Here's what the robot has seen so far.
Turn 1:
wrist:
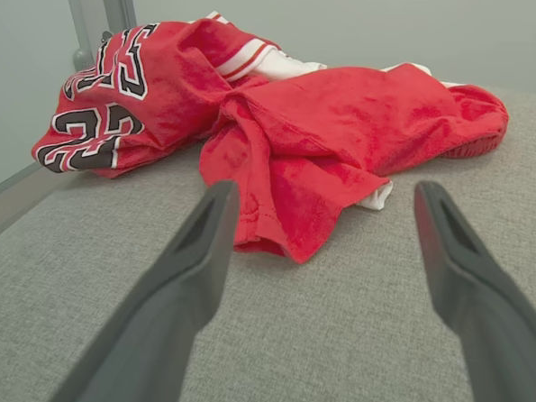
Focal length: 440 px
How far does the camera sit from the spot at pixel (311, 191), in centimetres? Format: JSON {"answer_cm": 26.6}
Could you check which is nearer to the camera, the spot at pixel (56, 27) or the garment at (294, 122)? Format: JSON {"answer": "garment at (294, 122)"}
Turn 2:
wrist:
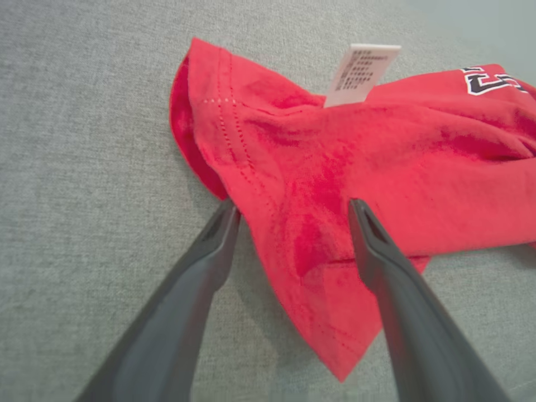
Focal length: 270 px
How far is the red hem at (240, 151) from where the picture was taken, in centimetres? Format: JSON {"answer_cm": 10.9}
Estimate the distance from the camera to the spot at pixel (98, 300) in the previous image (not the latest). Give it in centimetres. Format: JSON {"answer_cm": 25.1}
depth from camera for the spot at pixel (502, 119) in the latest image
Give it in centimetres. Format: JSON {"answer_cm": 16.2}
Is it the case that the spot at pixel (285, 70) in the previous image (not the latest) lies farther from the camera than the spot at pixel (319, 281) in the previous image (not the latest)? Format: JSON {"answer": true}
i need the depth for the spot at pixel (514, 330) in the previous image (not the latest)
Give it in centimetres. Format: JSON {"answer_cm": 6.6}
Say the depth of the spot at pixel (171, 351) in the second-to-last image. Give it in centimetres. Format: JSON {"answer_cm": 7.5}
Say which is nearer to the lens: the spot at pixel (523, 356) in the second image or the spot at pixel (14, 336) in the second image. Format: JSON {"answer": "spot at pixel (14, 336) in the second image"}
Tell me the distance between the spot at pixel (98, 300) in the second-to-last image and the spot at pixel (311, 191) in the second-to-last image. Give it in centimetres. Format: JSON {"answer_cm": 13.3}
